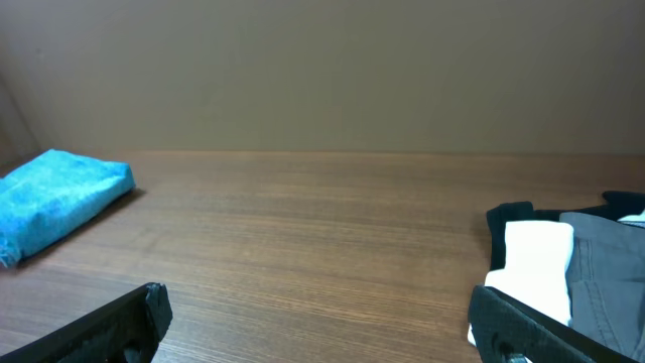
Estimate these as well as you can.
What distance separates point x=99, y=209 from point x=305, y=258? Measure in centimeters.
36.7 cm
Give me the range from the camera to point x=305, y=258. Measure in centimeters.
It's 38.3 cm away.
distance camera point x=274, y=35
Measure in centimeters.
Close to 56.4 cm.
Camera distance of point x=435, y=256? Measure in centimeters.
36.2 cm from the camera.
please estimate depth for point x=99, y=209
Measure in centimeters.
The depth is 52.0 cm.
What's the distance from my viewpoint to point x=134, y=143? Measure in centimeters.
It's roughly 78.3 cm from the lens.
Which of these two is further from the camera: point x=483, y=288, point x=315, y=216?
The more distant is point x=315, y=216.
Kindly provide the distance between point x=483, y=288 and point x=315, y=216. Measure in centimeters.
The distance is about 37.1 cm.
